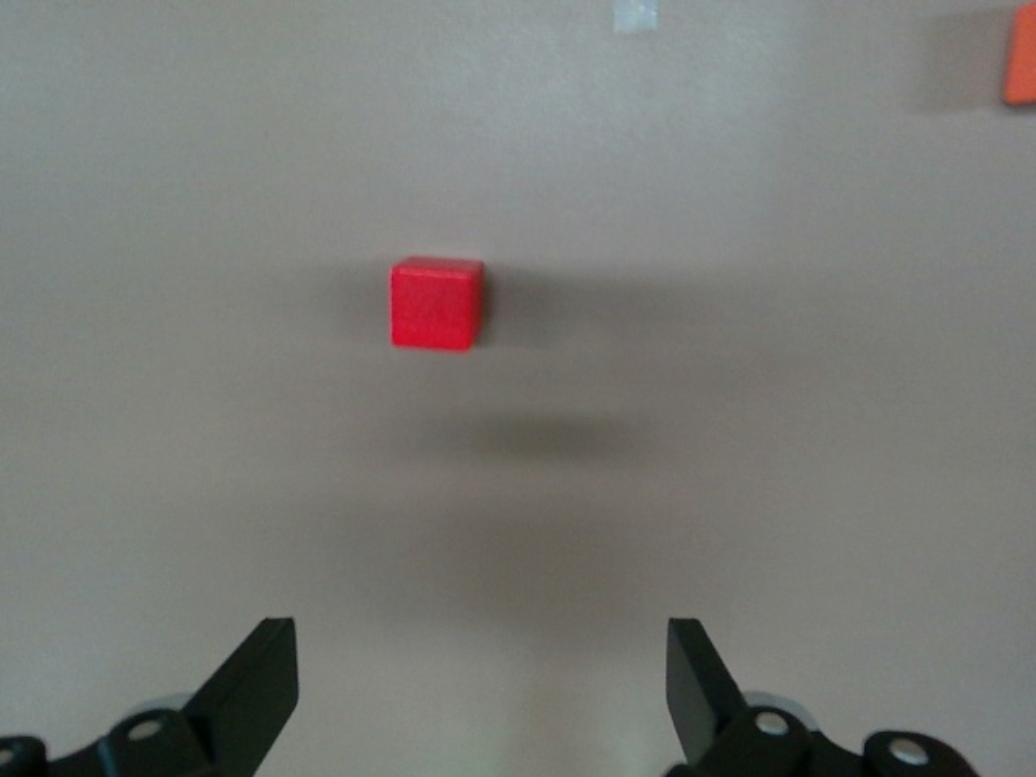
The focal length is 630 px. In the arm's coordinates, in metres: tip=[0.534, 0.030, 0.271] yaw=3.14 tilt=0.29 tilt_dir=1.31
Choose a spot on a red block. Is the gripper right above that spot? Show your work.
Red block: at (437, 292)
Where the gripper would land: (538, 338)
Error right in the picture ~ -0.056 m
Error up in the picture ~ 0.042 m
Picture right, in the arm's axes = (cos(yaw), sin(yaw)) = (cos(3.14), sin(3.14)) = (-1.000, 0.002)
Picture up, in the arm's axes = (-sin(yaw), cos(yaw)) = (-0.002, -1.000)
Move = error right * picture right + error up * picture up = -0.056 * (-1.000, 0.002) + 0.042 * (-0.002, -1.000) = (0.056, -0.042) m
Goal = tip + move = (0.534, 0.030) + (0.056, -0.042) = (0.590, -0.012) m
Distance to move = sqrt(0.056**2 + (-0.042)**2) = 0.070 m
Lined up (within 0.02 m)? 0.070 >= 0.02, so no
